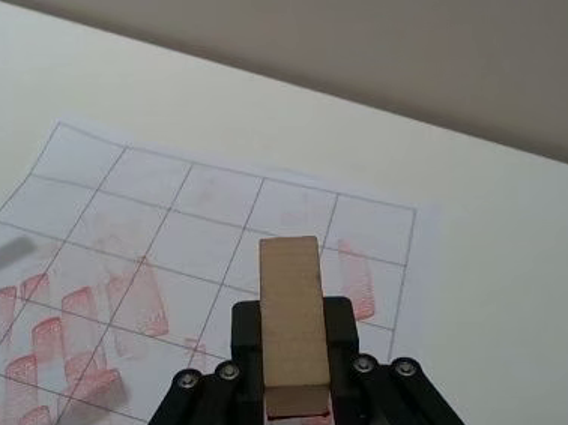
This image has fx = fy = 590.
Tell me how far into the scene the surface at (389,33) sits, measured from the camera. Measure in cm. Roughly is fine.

30 cm

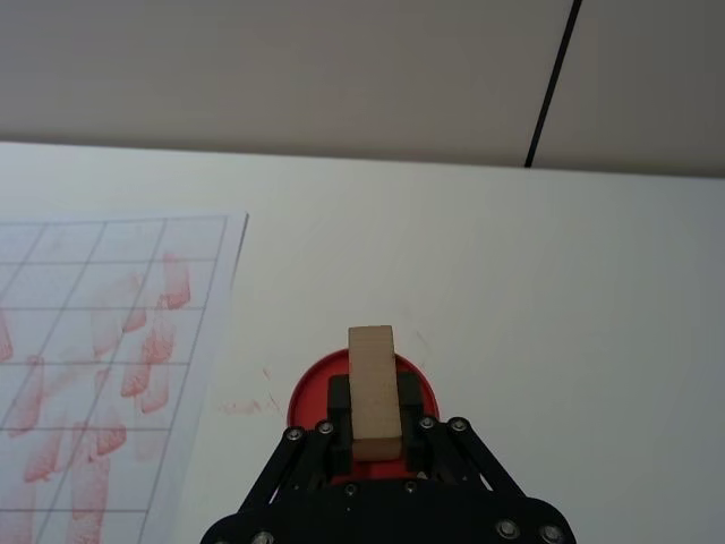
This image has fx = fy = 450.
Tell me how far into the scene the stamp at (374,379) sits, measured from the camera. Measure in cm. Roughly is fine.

17 cm

